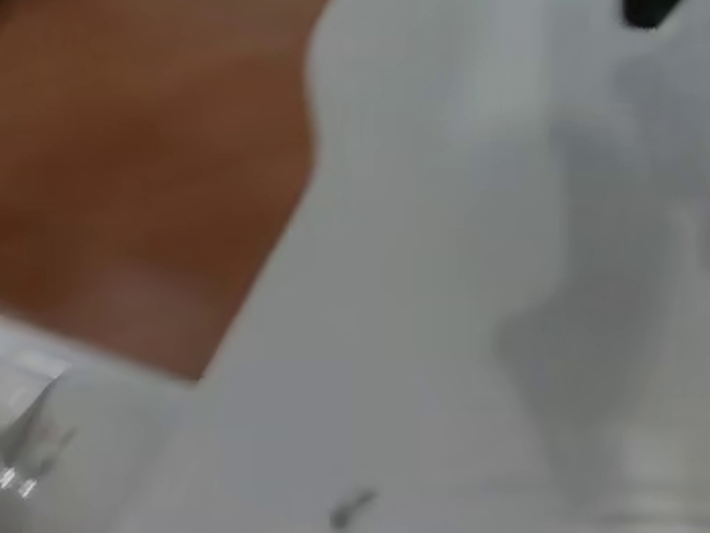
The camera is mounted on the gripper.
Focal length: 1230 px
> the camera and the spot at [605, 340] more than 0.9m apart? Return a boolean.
false
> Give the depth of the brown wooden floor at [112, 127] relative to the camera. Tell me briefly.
Estimated at 1.38m.
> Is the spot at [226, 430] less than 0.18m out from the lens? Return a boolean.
false
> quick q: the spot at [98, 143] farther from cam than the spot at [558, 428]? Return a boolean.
true
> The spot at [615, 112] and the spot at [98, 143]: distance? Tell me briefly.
It's about 1.02m.
